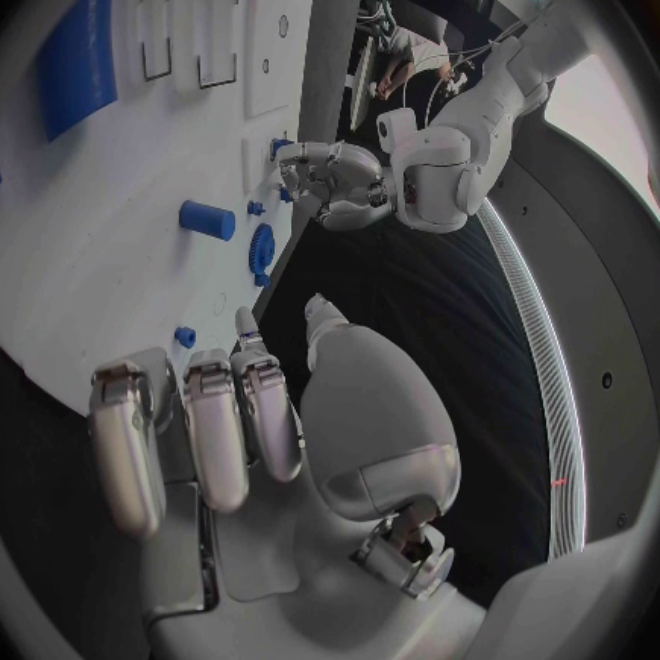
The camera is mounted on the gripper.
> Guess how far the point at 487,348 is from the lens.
1032mm.
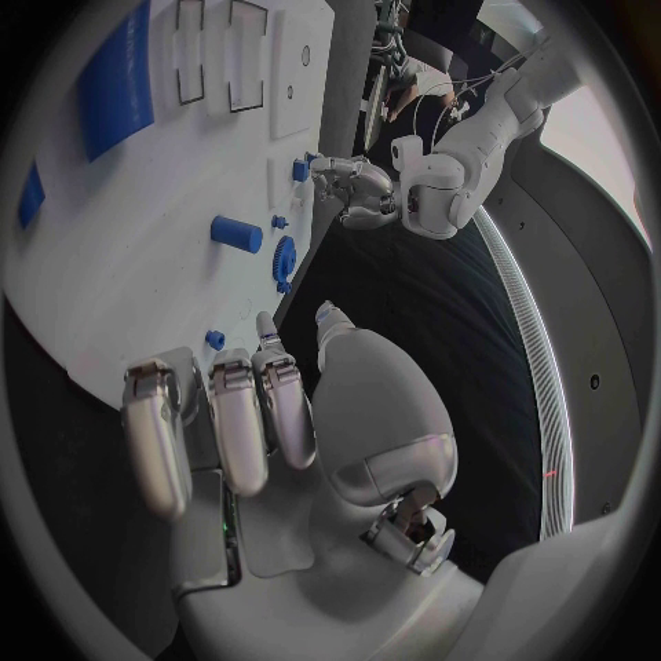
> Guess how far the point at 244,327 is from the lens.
223mm.
